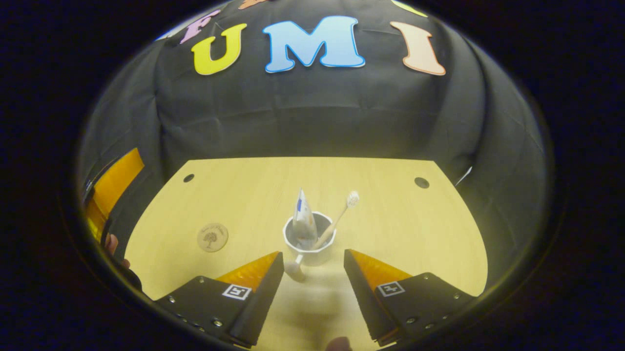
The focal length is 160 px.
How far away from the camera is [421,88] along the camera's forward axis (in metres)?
0.32

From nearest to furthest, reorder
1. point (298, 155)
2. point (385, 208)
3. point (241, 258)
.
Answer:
point (241, 258) → point (385, 208) → point (298, 155)

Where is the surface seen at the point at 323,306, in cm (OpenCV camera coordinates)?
(2.3, 21.4, 19.6)

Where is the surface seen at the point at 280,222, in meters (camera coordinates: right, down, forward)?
(-0.064, 0.077, 0.338)

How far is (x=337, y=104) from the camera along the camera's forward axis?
17.61 inches

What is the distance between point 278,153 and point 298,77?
0.35 m

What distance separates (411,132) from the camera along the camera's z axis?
0.46 meters

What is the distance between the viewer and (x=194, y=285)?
0.197 feet

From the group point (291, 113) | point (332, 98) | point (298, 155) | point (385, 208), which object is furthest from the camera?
point (298, 155)

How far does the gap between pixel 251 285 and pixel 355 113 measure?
550mm

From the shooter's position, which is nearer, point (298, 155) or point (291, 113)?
point (291, 113)

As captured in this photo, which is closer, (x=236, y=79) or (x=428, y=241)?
(x=428, y=241)

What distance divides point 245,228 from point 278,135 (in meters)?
0.41

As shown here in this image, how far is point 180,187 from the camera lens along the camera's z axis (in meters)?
0.45

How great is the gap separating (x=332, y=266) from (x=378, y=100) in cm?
53.3

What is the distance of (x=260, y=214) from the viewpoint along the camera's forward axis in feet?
1.18

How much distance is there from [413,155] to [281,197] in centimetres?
52.0

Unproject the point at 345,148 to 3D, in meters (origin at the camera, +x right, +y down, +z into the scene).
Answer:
(0.130, -0.174, 0.556)

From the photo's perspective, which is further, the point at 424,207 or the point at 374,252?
the point at 424,207

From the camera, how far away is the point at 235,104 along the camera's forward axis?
48.6 centimetres

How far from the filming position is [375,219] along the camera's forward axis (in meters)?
0.34

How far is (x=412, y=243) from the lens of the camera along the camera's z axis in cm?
27.1

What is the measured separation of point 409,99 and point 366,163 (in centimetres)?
30.5
